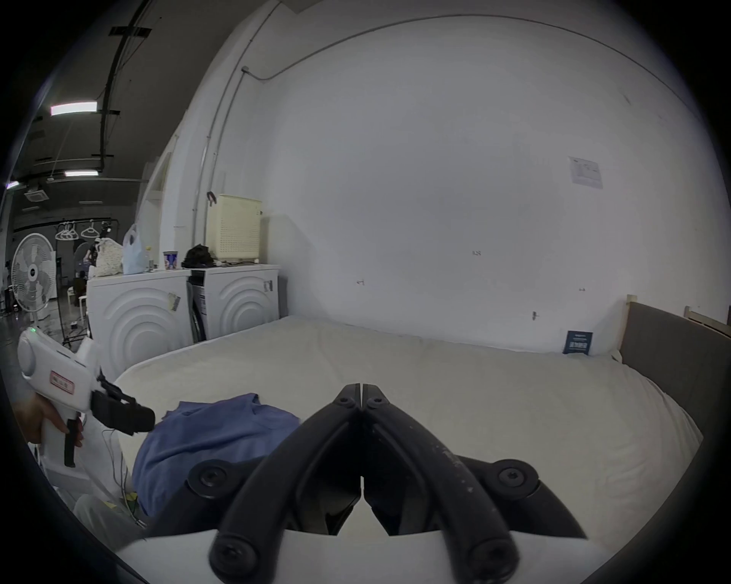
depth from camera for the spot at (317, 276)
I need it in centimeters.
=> 142.7 centimeters
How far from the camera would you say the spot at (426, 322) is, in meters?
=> 1.120 meters
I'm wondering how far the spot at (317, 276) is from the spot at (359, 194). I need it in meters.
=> 0.599 meters
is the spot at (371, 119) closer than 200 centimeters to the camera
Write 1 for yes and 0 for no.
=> 1
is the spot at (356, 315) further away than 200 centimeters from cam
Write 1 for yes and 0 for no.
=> 0
